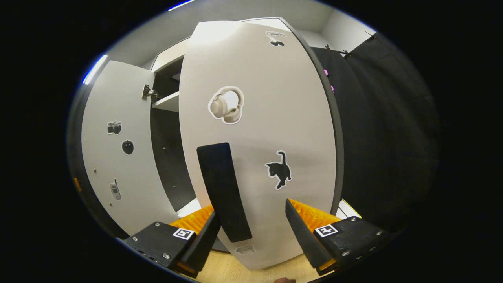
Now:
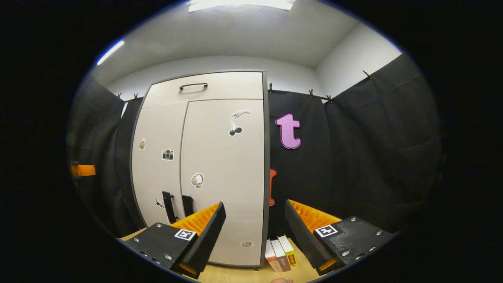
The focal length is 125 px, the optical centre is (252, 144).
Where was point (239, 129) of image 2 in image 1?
[280, 45]
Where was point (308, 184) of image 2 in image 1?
[355, 140]
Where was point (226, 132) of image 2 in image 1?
[262, 49]
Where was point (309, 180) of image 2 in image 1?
[355, 136]
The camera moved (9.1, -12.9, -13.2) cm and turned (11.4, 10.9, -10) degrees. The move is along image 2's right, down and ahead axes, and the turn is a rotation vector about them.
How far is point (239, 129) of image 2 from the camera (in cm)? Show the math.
Same point in image 1: (280, 45)
Lens distortion: too large to triangulate
Estimated depth ≈ 35.2 cm
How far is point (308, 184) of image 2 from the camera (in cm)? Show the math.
Same point in image 1: (355, 140)
Lens distortion: too large to triangulate
Estimated depth ≈ 78.5 cm
